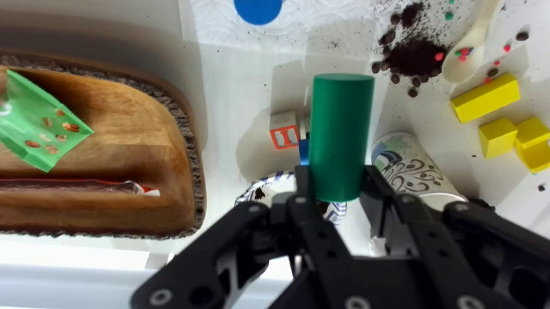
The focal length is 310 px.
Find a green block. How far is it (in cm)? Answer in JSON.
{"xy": [341, 124], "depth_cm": 14.4}
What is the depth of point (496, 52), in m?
0.31
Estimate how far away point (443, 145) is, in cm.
39.0
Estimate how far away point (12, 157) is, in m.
0.39
